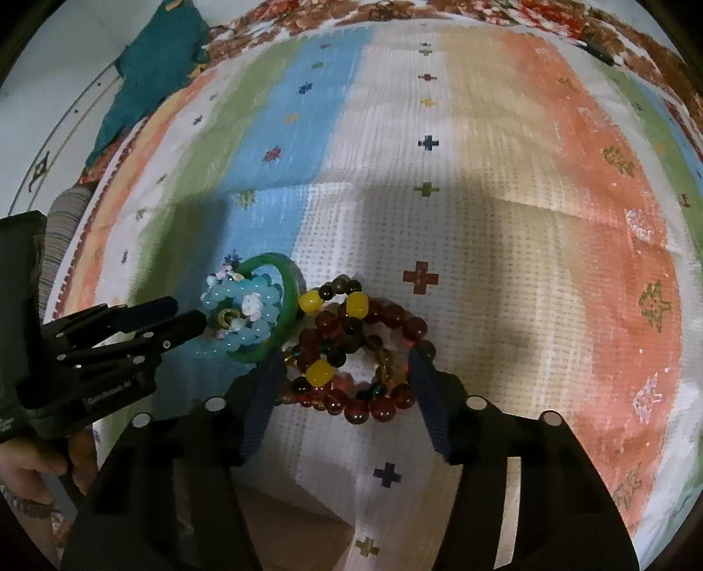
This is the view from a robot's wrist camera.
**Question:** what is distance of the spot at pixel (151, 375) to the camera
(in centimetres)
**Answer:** 9.9

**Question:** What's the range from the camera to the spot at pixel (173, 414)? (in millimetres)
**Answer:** 169

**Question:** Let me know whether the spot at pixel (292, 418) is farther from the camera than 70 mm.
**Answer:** Yes

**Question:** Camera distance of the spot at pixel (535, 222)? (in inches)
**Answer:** 5.5

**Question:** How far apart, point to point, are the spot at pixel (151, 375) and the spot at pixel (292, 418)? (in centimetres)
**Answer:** 8.6

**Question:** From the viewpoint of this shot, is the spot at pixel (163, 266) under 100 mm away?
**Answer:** No

